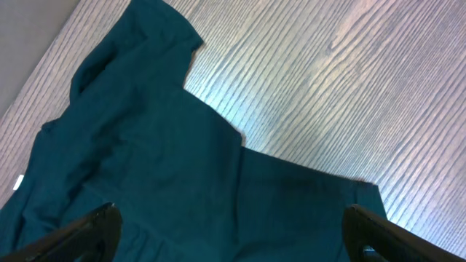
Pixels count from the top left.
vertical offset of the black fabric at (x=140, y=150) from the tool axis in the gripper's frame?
down by 109 mm
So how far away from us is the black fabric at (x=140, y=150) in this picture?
365 mm
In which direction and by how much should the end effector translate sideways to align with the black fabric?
left by 142 mm
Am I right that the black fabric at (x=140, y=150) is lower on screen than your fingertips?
no
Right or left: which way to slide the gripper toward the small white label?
left
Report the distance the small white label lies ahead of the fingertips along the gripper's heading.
241 mm
